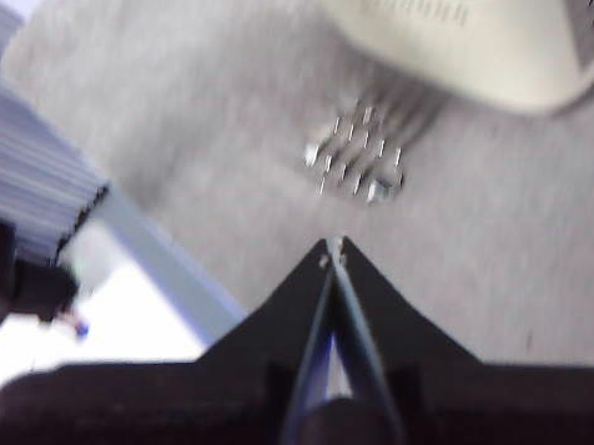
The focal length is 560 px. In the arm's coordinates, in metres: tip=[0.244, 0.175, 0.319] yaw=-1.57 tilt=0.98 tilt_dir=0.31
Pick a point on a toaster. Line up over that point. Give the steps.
Toaster: at (508, 13)
Where the gripper would land: (524, 417)
Error right in the image ≈ 0.043 m (measured parallel to the ground, though from here the point appears left of the landing spot)
Error up in the image ≈ 0.193 m
Image right, in the arm's axes = (cos(yaw), sin(yaw)) = (cos(-1.57), sin(-1.57)) = (0.001, -1.000)
Image up, in the arm's axes = (-sin(yaw), cos(yaw)) = (1.000, 0.001)
Move = error right × image right + error up × image up = 0.043 × (0.001, -1.000) + 0.193 × (1.000, 0.001) = (0.193, -0.043) m
Target = tip + move = (0.244, 0.175) + (0.193, -0.043) = (0.437, 0.132) m
Length of the move = √(0.193² + (-0.043)²) = 0.198 m
Lined up already (within 0.02 m)? 0.198 ≥ 0.02, so no
